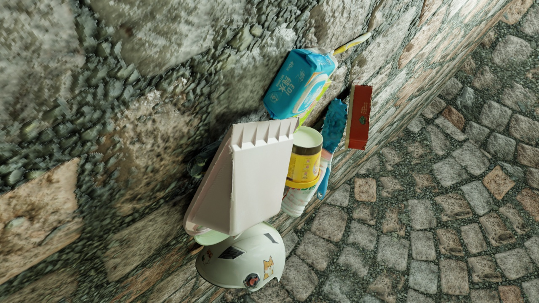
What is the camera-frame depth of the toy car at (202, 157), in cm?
66.4
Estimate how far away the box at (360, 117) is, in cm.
105.3
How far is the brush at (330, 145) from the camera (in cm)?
109.4
